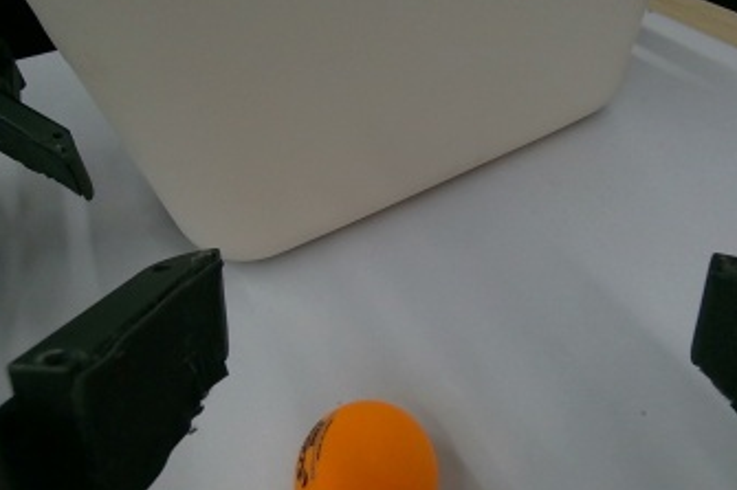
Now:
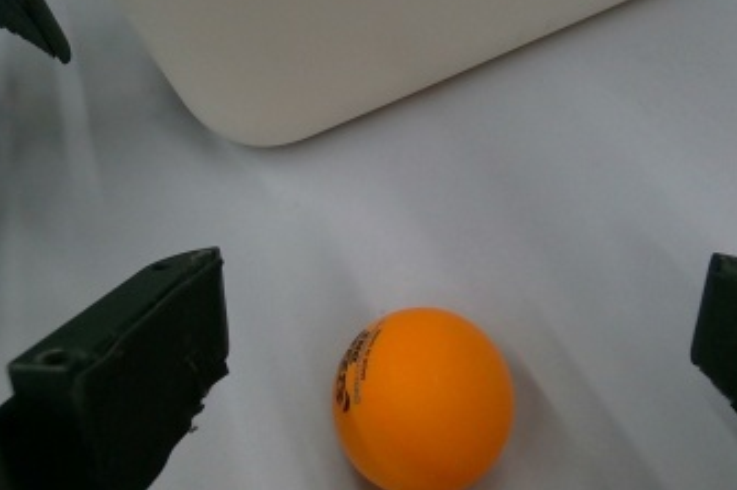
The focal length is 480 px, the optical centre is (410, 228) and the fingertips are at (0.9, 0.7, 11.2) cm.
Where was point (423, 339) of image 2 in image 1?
[367, 426]
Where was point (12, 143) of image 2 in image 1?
[22, 256]
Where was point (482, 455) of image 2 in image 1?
out of view
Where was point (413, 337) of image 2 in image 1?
[359, 425]
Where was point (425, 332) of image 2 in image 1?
[368, 421]
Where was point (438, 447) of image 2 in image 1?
out of view
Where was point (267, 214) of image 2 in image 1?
[245, 319]
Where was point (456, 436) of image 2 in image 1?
out of view
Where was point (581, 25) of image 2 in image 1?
[510, 155]
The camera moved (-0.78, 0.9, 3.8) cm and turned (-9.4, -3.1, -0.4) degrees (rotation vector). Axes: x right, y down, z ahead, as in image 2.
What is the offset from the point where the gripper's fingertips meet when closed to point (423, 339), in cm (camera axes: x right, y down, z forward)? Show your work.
Match in image 1: (367, 426)
Lens distortion: small
Corrected for the turn = (367, 426) rotated by (9.4, 3.1, 0.4) degrees = (394, 338)
Shift in x = 394 - 423 = -29 px
Pixels from centre = 394 - 410 = -16 px
Depth = (focal length × move right - pixels from centre × move ahead) / shift = (480 × (-0.78) - (-16) × 3.8) / (-29) = (-374.4 - (-60.8)) / (-29) = -313.6 / (-29) = 10.8 cm
Right of the camera = (x - centre x) × depth / focal length = (423 - 410) × 10.8 / 480 = 0.3 cm
Down from the camera = (y - centre y) × depth / focal length = (339 - 228) × 10.8 / 480 = 2.5 cm
From the fingertips = (right, down, depth) - fingertips = (0.3, 2.5, 10.8) - (0.9, 0.7, 11.2) = (-0.6, 1.8, -0.4) cm
Between the fingers? maybe
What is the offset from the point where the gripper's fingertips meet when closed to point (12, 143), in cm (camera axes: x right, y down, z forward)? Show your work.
Match in image 1: (22, 256)
Lens distortion: small
Corrected for the turn = (22, 256) rotated by (9.4, 3.1, 0.4) degrees = (62, 175)
Shift in x = 62 - 12 = 50 px
Pixels from centre = 62 - 410 = -348 px
Depth = (focal length × move right - pixels from centre × move ahead) / shift = (480 × (-0.78) - (-348) × 3.8) / 50 = (-374.4 - (-1322.4)) / 50 = 948 / 50 = 19.0 cm
Right of the camera ≈ -16.0 cm
Down from the camera ≈ -3.4 cm
From the fingertips = (right, down, depth) - fingertips = (-16.0, -3.4, 19.0) - (0.9, 0.7, 11.2) = (-16.9, -4.1, 7.8) cm
Between the fingers? no
